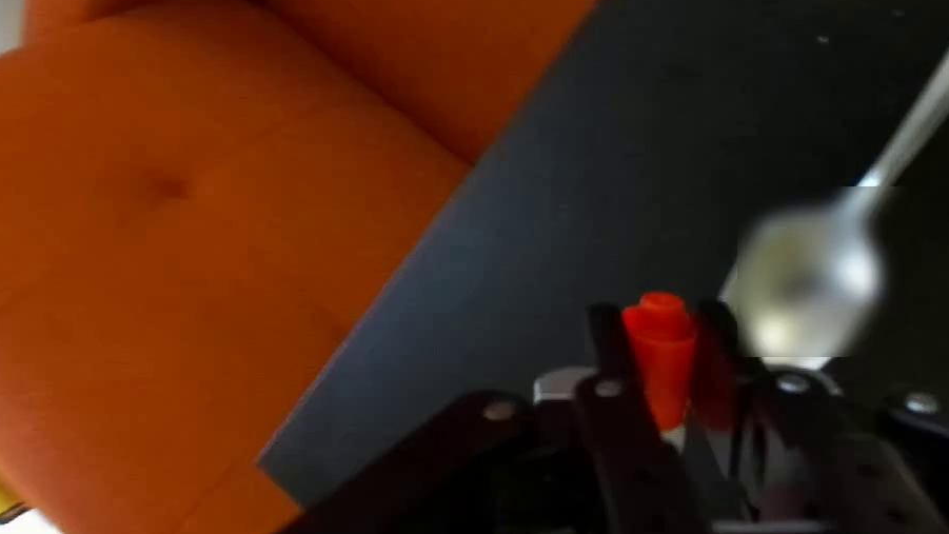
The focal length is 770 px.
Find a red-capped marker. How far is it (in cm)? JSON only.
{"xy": [659, 323], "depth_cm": 16.0}
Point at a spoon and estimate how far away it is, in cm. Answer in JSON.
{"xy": [799, 294], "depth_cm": 24.9}
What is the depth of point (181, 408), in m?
0.51
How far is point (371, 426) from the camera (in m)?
0.34
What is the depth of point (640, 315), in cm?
16.1
